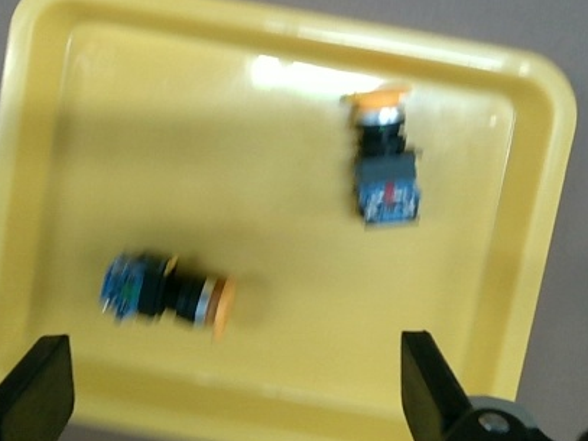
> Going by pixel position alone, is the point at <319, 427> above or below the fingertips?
below
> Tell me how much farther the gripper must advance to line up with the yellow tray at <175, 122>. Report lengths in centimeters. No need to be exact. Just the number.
19
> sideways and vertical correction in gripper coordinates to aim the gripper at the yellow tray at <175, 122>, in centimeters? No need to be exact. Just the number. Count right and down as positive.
-5, -5
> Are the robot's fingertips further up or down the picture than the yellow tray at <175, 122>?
down
